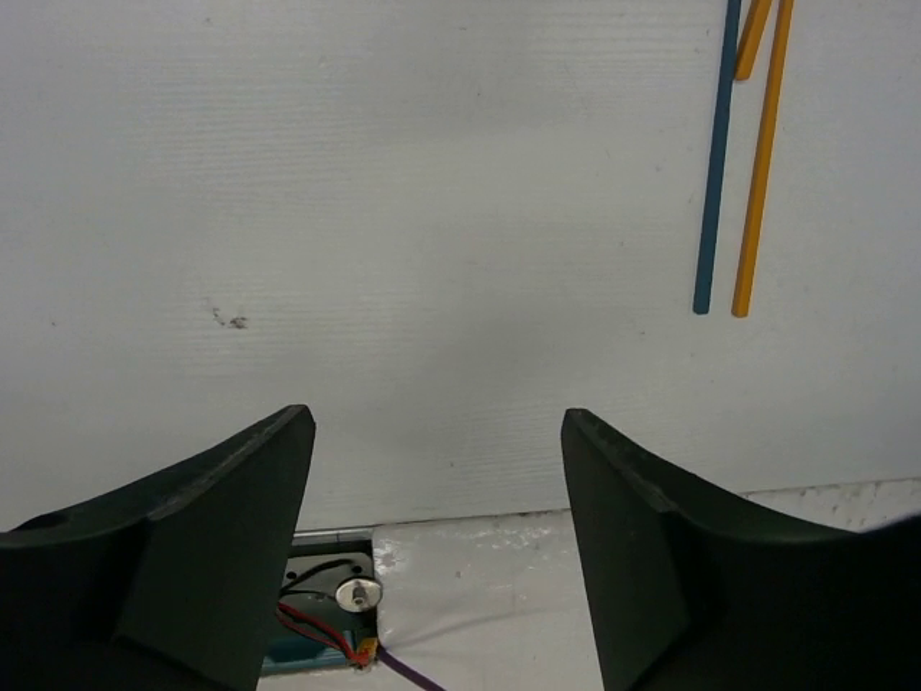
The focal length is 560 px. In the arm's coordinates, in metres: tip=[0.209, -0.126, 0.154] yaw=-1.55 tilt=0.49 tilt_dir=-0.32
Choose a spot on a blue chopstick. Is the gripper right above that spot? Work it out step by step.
Blue chopstick: pixel (730, 35)
Where the gripper would land: (395, 272)
Error right in the image: about 0.152 m
Error up in the image: about 0.104 m
Image right, in the arm's axes = (cos(yaw), sin(yaw)) = (cos(-1.55), sin(-1.55)) = (0.021, -1.000)
Image up, in the arm's axes = (-sin(yaw), cos(yaw)) = (1.000, 0.021)
Move = error right * image right + error up * image up = 0.152 * (0.021, -1.000) + 0.104 * (1.000, 0.021) = (0.107, -0.150) m
Goal = tip + move = (0.209, -0.126) + (0.107, -0.150) = (0.316, -0.276) m
Length of the move = sqrt(0.107^2 + (-0.150)^2) = 0.184 m
Lined up (within 0.02 m)? 0.184 >= 0.02, so no
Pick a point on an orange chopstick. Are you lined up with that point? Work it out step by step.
Orange chopstick: pixel (774, 78)
Where the gripper would land: (395, 272)
Error right in the image: about 0.178 m
Error up in the image: about 0.087 m
Image right, in the arm's axes = (cos(yaw), sin(yaw)) = (cos(-1.55), sin(-1.55)) = (0.021, -1.000)
Image up, in the arm's axes = (-sin(yaw), cos(yaw)) = (1.000, 0.021)
Move = error right * image right + error up * image up = 0.178 * (0.021, -1.000) + 0.087 * (1.000, 0.021) = (0.091, -0.176) m
Goal = tip + move = (0.209, -0.126) + (0.091, -0.176) = (0.300, -0.302) m
Length of the move = sqrt(0.091^2 + (-0.176)^2) = 0.198 m
Lined up (within 0.02 m)? 0.198 >= 0.02, so no
